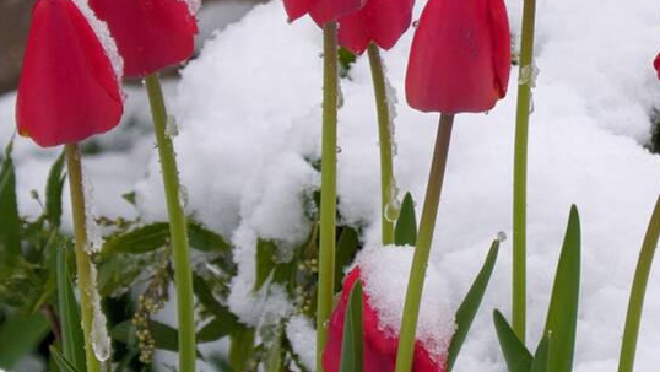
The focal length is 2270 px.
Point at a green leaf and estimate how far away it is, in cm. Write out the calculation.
Position in the image: (69, 310)
Opposite edges: (59, 242), (76, 366)
Size in pixels = sqrt((76 - 59)**2 + (366 - 242)**2) = 125 px
True size ~ 4.9 cm
Distance from the camera = focal length * true size / size in pixels = 2270 * 4.9 / 125 = 89.0 cm
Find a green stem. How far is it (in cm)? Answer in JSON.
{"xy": [521, 140], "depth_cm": 87.7}
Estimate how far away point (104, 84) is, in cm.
79.1
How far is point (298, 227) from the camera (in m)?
1.059
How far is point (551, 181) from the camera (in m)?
1.023
